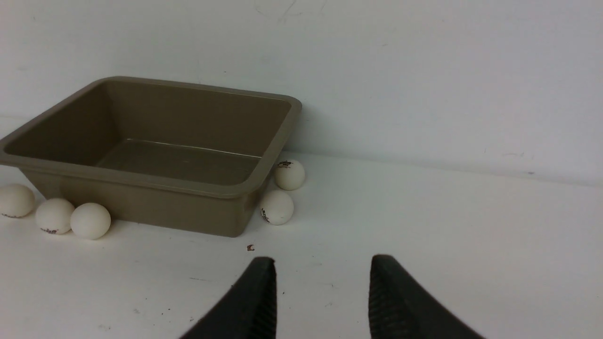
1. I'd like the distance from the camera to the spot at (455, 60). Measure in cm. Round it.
54 centimeters, roughly.
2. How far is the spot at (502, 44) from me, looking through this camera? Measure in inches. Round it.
That's 20 inches.
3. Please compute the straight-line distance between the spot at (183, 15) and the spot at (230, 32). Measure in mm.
It's about 65 millimeters.
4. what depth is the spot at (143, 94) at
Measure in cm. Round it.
62 centimeters, roughly.
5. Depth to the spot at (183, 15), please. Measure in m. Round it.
I'd say 0.57 meters.
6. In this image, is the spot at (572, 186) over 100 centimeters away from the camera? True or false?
false
